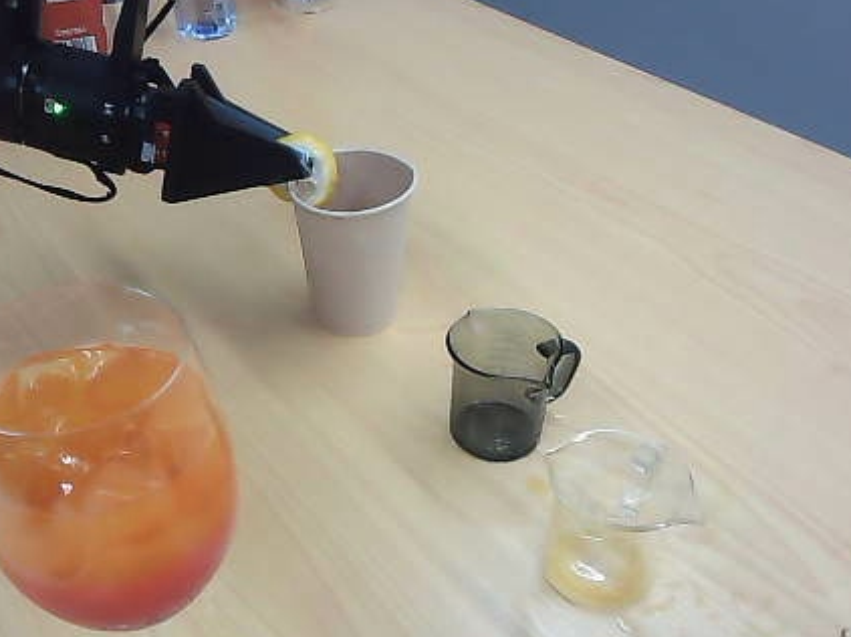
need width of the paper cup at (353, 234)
6.1 cm.
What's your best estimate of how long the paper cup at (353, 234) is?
10.9 cm.
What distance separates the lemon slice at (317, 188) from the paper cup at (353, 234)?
5.4 cm.
